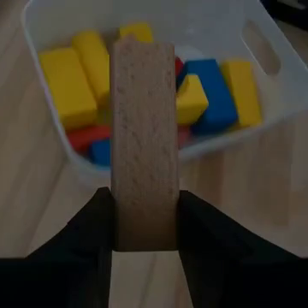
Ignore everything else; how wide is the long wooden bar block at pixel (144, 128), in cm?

2.1 cm

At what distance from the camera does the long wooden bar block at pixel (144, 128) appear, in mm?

90 mm

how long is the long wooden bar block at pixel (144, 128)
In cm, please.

7.0 cm

